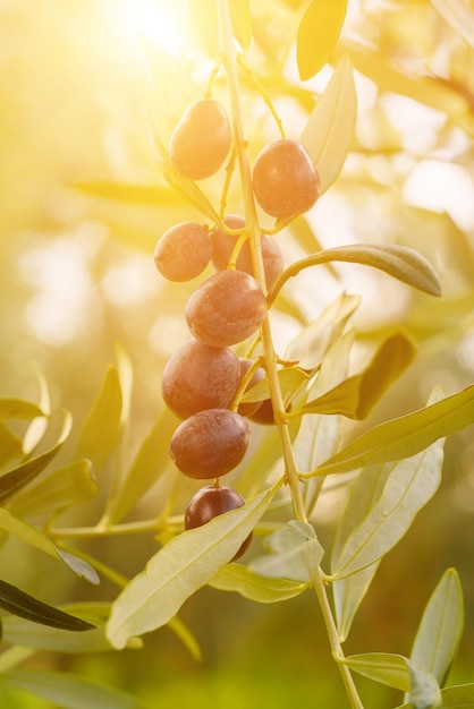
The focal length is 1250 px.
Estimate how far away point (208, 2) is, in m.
0.452
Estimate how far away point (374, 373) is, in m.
0.283
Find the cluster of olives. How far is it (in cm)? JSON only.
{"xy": [222, 306], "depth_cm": 32.2}
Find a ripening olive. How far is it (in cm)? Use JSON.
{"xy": [285, 179], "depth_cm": 34.1}
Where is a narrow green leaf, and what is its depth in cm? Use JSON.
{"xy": [345, 529], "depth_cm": 39.1}
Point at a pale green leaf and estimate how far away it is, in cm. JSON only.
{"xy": [377, 259], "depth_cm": 30.6}
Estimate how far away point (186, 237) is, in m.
0.354
